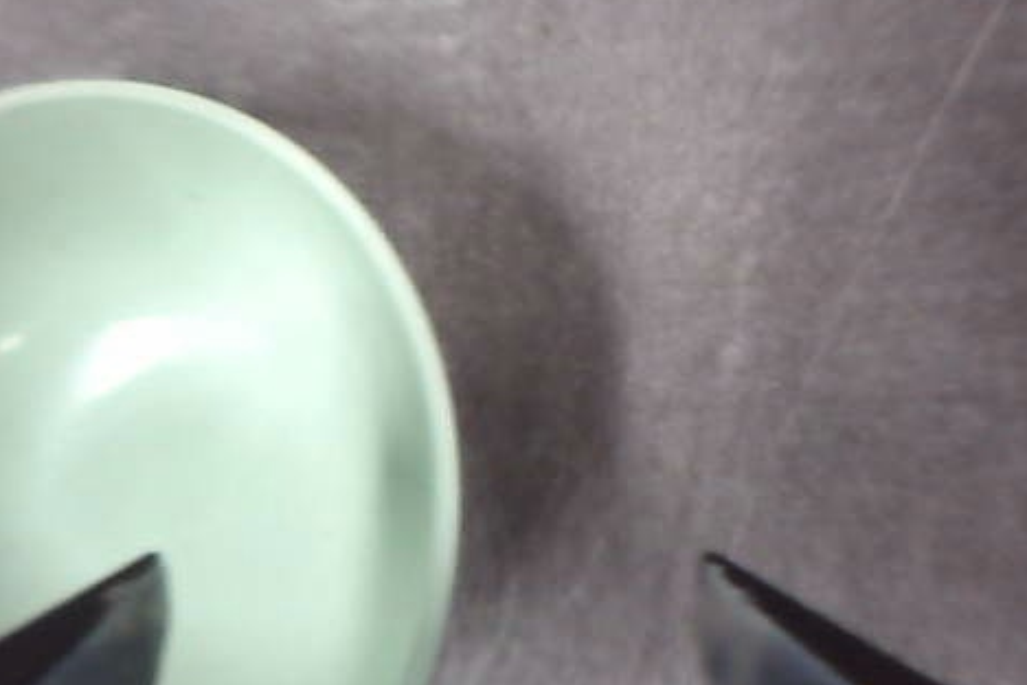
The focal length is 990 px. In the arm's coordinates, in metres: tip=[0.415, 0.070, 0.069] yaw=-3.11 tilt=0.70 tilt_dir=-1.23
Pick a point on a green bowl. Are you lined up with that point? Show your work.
Green bowl: pixel (88, 326)
Going straight down, the gripper lands at: (435, 579)
Offset right in the picture ~ -0.075 m
Offset up in the picture ~ 0.051 m
Picture right, in the arm's axes = (cos(yaw), sin(yaw)) = (cos(-3.11), sin(-3.11)) = (-1.000, -0.032)
Picture up, in the arm's axes = (-sin(yaw), cos(yaw)) = (0.032, -1.000)
Move = offset right * picture right + offset up * picture up = -0.075 * (-1.000, -0.032) + 0.051 * (0.032, -1.000) = (0.077, -0.049) m
Goal = tip + move = (0.415, 0.070) + (0.077, -0.049) = (0.492, 0.021) m
Length of the move = sqrt(0.077**2 + (-0.049)**2) = 0.091 m
Lined up (within 0.02 m)? 0.091 >= 0.02, so no
